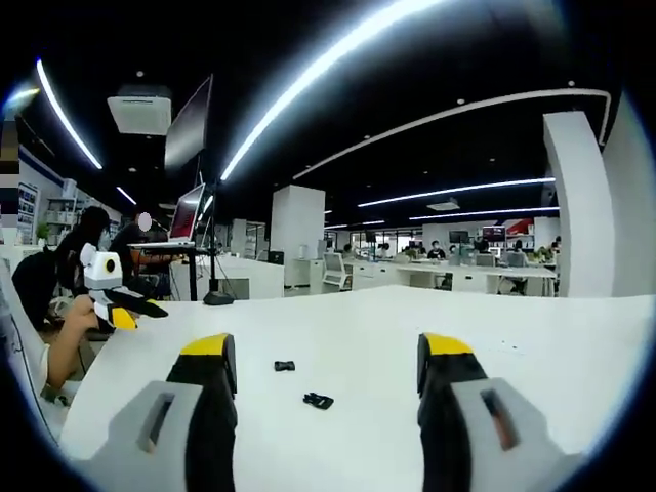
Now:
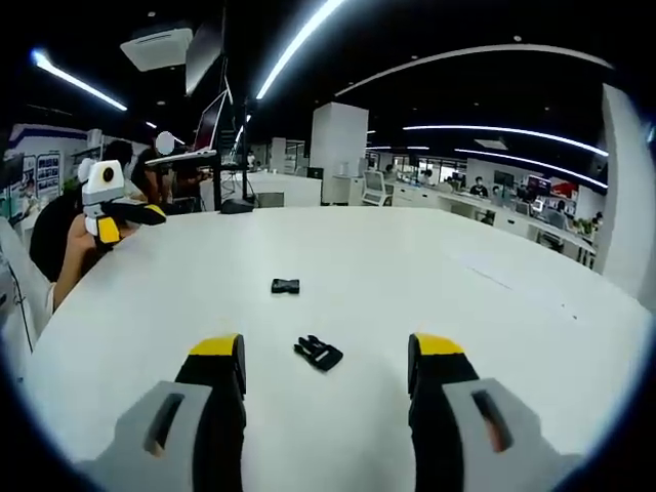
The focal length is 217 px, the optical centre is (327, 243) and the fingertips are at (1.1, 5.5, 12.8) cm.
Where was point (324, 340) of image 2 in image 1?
[320, 394]
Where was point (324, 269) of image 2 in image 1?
[309, 350]
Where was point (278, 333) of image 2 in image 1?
[285, 395]
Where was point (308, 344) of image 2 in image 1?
[310, 397]
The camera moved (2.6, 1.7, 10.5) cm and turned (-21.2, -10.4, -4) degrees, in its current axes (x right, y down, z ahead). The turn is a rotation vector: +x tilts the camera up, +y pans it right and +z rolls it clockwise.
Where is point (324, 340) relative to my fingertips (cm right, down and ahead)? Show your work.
Match in image 1: (320, 394)
Lens distortion: too large to triangulate
Depth by eye ≈ 14.9 cm
Right of the camera ≈ -0.2 cm
Down from the camera ≈ 7.2 cm
From the fingertips = (right, down, depth) - fingertips = (-0.2, 7.2, 14.9) - (1.1, 5.5, 12.8) = (-1.3, 1.7, 2.1) cm
Is that point where the fingertips would close? no
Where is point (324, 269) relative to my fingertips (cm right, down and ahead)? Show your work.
Match in image 1: (309, 350)
Lens distortion: too large to triangulate
Depth by eye ≈ 26.4 cm
Right of the camera = (x - centre x) · depth / focal length = (324 - 327) · 26.4 / 217 = -0.4 cm
Down from the camera = (y - centre y) · depth / focal length = (269 - 243) · 26.4 / 217 = 3.2 cm
From the fingertips = (right, down, depth) - fingertips = (-0.4, 3.2, 26.4) - (1.1, 5.5, 12.8) = (-1.5, -2.3, 13.6) cm
Is that point where the fingertips would close? no
